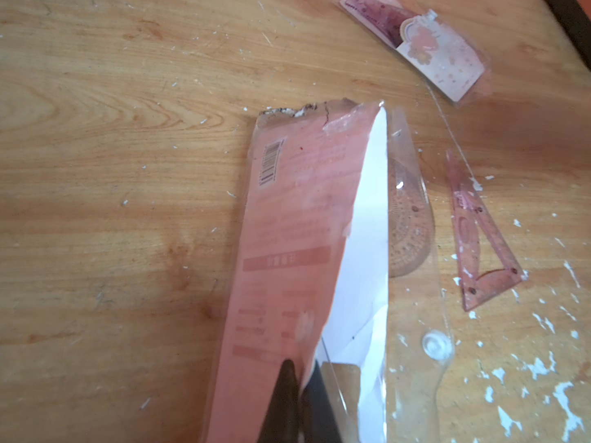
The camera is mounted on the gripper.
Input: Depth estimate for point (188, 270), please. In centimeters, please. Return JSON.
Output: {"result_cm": 15.6}
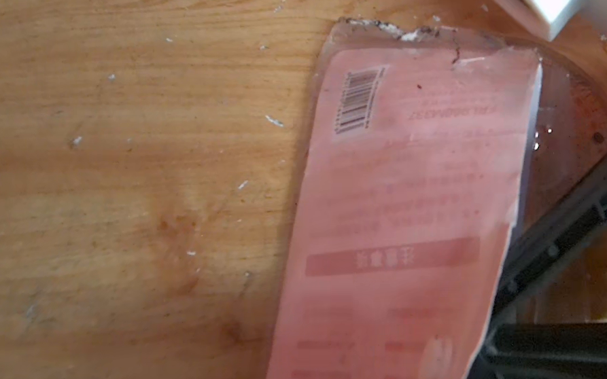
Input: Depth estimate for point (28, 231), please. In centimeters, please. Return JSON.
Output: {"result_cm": 16.1}
